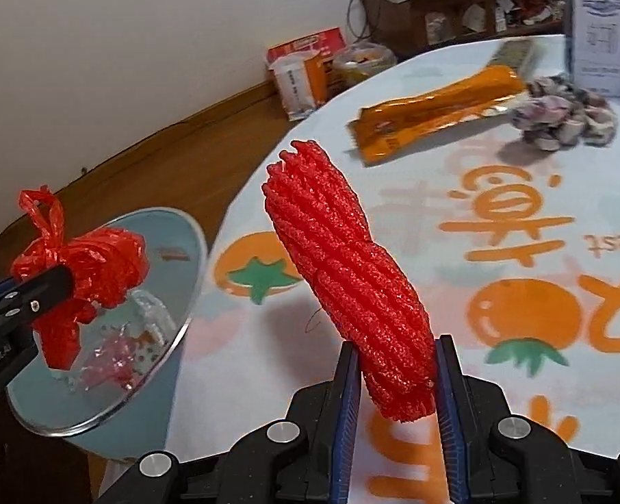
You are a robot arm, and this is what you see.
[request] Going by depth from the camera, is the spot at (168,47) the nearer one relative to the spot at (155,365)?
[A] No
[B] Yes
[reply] A
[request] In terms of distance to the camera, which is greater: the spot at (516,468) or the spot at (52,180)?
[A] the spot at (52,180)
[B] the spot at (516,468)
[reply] A
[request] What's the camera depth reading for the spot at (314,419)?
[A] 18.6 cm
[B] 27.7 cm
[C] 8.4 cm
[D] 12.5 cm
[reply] C
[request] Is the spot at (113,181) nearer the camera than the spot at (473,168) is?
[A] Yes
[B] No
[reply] B
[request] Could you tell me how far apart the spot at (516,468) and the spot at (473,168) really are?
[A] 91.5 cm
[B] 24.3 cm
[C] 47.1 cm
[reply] B
